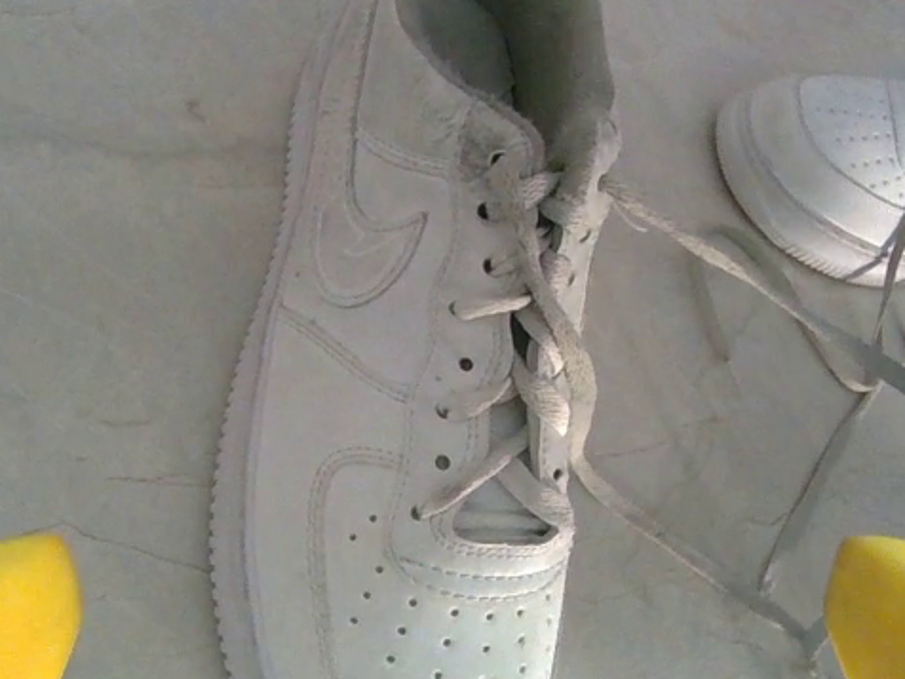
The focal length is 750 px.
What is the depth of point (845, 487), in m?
0.365
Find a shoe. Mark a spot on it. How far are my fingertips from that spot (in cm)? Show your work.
Where the fingertips would meet: at (453, 578), depth ≈ 9.3 cm
Shoe: at (827, 158), depth ≈ 36.4 cm
Forward = object depth − fingertip depth = 36.4 − 9.3 = 27.1 cm
Right of the fingertips ≈ 18.6 cm
Down from the fingertips ≈ -10.2 cm
Distance = √(forward² + right² + down²) = √(27.1² + 18.6² + (-10.2)²) = 34.4 cm
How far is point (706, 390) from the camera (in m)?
0.339
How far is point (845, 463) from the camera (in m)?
0.370
